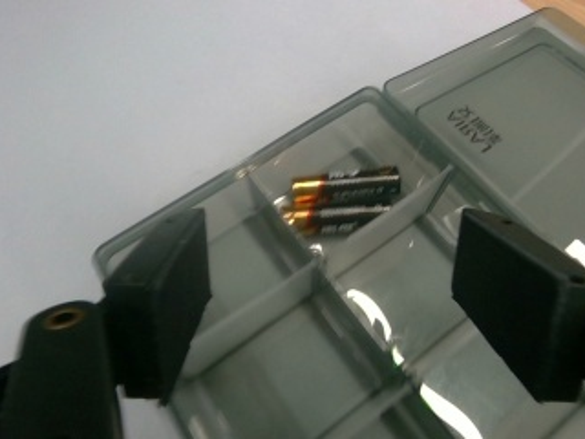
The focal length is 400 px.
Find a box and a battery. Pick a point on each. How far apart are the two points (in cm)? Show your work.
Box: at (525, 130), depth ≈ 20.2 cm
Battery: at (362, 187), depth ≈ 18.1 cm
Difference in the image plane ≈ 9.2 cm
Depth difference = 20.2 - 18.1 = 2.1 cm
Distance = sqrt(difference in the image plane^2 + depth difference^2) = sqrt(9.2^2 + 2.1^2) = 9.4 cm
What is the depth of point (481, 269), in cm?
9.0
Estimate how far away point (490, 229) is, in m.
0.087
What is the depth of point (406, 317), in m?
0.168
